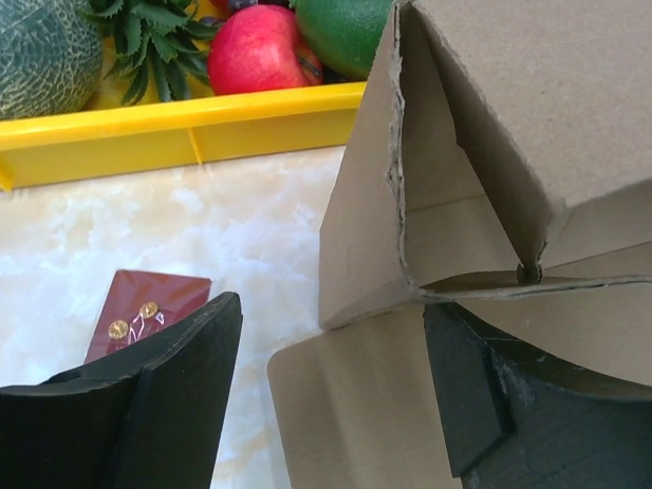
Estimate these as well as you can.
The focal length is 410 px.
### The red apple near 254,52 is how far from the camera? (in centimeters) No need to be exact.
roughly 25 cm

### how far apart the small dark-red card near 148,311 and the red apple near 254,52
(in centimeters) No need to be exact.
roughly 17 cm

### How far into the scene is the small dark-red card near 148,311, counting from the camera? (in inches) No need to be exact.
roughly 10 in

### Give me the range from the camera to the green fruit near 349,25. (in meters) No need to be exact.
roughly 0.23 m

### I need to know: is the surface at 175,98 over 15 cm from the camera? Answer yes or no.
yes

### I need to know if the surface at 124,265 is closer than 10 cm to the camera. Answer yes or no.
no

